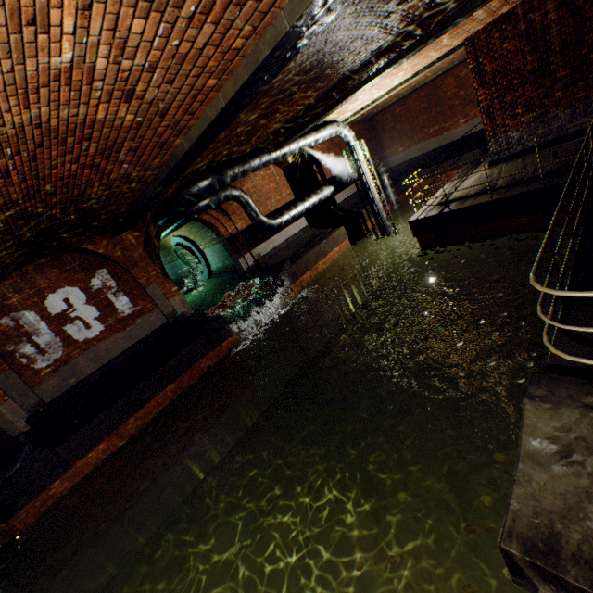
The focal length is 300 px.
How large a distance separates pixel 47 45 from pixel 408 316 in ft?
49.5

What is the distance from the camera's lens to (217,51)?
280cm

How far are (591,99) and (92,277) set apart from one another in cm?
1635

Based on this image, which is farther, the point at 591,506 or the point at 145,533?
the point at 145,533

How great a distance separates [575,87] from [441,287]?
6842 millimetres

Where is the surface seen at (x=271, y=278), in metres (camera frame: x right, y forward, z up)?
(-1.09, 13.22, 0.81)

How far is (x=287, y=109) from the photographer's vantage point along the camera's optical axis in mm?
7332

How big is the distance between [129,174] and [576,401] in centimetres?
682

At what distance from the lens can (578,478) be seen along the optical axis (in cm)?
249

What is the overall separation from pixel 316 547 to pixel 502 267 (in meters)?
10.2

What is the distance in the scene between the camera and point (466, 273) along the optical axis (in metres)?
10.9

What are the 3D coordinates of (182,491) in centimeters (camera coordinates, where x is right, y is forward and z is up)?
(-391, 1020, -671)

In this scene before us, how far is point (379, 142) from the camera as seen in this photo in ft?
72.6

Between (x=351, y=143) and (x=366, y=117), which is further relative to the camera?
(x=366, y=117)

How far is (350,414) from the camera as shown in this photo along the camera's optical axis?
1134 cm

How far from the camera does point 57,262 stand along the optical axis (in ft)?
32.9

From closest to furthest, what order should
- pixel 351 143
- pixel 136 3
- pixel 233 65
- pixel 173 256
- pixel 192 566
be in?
pixel 136 3 → pixel 233 65 → pixel 192 566 → pixel 351 143 → pixel 173 256

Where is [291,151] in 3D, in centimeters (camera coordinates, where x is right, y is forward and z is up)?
(-19, 1109, 542)

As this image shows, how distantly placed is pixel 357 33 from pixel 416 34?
1672 mm

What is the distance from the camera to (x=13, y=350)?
30.5ft

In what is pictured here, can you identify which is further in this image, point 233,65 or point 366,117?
point 366,117

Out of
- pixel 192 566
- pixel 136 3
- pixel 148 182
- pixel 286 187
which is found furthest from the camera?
pixel 286 187

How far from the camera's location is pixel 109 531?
8836 millimetres
